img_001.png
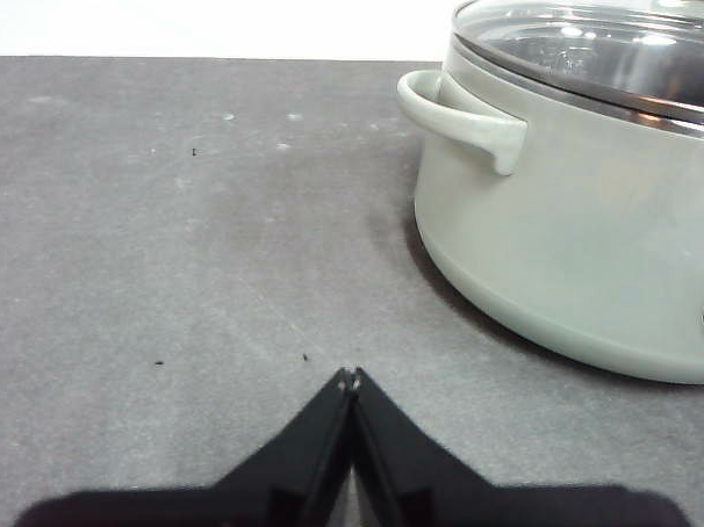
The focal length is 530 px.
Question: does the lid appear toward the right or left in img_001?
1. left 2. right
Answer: 2

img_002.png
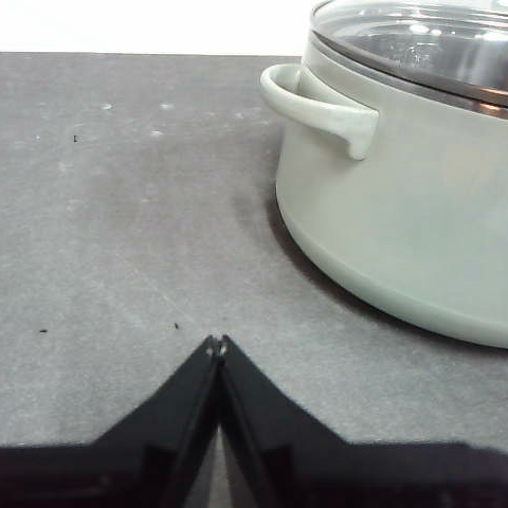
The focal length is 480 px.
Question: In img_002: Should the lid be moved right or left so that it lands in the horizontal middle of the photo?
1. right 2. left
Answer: 2

